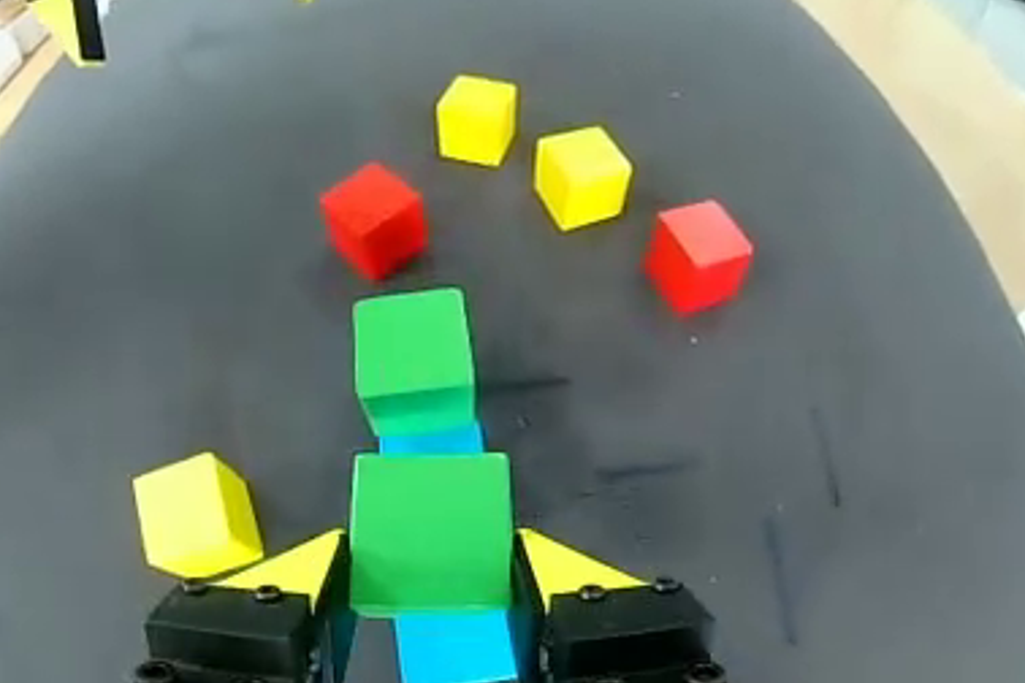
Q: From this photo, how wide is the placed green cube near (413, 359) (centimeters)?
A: 3.0cm.
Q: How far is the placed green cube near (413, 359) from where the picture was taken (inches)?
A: 5.8in.
